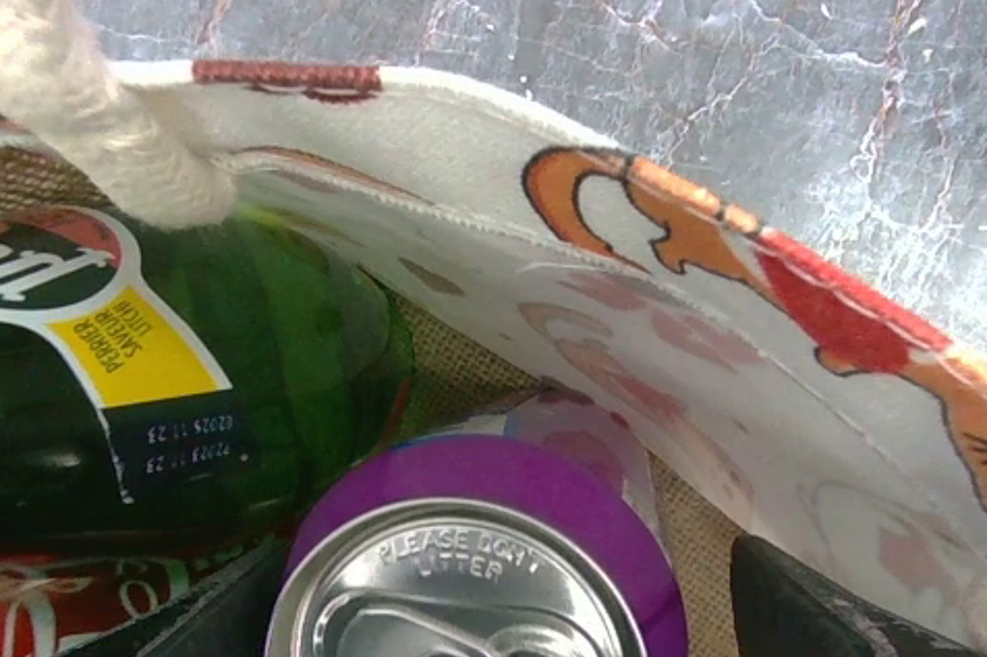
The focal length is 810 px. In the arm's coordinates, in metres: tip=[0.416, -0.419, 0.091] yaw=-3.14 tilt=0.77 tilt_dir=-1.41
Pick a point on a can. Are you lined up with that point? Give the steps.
Can: pixel (480, 643)
Spot straight below the gripper: (513, 550)
Offset right in the image: about 0.003 m
Offset up in the image: about -0.001 m
Image right, in the arm's axes = (cos(yaw), sin(yaw)) = (cos(-3.14), sin(-3.14)) = (-1.000, -0.002)
Image up, in the arm's axes = (-sin(yaw), cos(yaw)) = (0.002, -1.000)
Move = offset right * image right + offset up * image up = 0.003 * (-1.000, -0.002) + (-0.001) * (0.002, -1.000) = (-0.003, 0.001) m
New position = tip + move = (0.416, -0.419) + (-0.003, 0.001) = (0.413, -0.418) m
Distance to move = sqrt((-0.003)^2 + 0.001^2) = 0.003 m
Lined up (within 0.02 m)? 0.003 < 0.02, so yes
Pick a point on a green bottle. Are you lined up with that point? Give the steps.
Green bottle: pixel (83, 384)
Spot straight below the gripper: (513, 550)
Offset right in the image: about -0.046 m
Offset up in the image: about 0.033 m
Image right, in the arm's axes = (cos(yaw), sin(yaw)) = (cos(-3.14), sin(-3.14)) = (-1.000, -0.002)
Image up, in the arm's axes = (-sin(yaw), cos(yaw)) = (0.002, -1.000)
Move = offset right * image right + offset up * image up = -0.046 * (-1.000, -0.002) + 0.033 * (0.002, -1.000) = (0.046, -0.033) m
New position = tip + move = (0.416, -0.419) + (0.046, -0.033) = (0.462, -0.452) m
Distance to move = sqrt(0.046^2 + (-0.033)^2) = 0.057 m
Lined up (within 0.02 m)? 0.057 >= 0.02, so no
